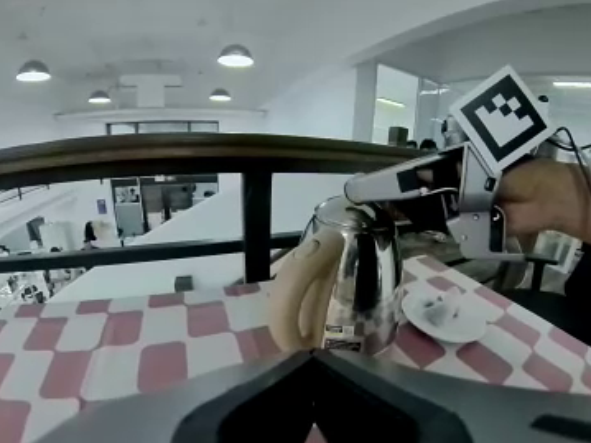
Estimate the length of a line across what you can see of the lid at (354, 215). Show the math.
Real span ≈ 8.7 cm
Opposite edges: (318, 206), (393, 225)
Apparent span = √((393 − 318)² + (225 − 206)²) = 77 px
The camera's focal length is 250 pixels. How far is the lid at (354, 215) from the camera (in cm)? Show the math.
Depth = focal length × real span ÷ apparent span = 250 × 8.7 ÷ 77 = 28.2 cm
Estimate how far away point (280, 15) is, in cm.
317.9
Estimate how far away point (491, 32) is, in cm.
201.0
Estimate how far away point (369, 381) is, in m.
0.076
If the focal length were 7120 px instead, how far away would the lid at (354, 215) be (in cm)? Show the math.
Depth = focal length × real span ÷ apparent span = 7120 × 8.7 ÷ 77 = 804.5 cm
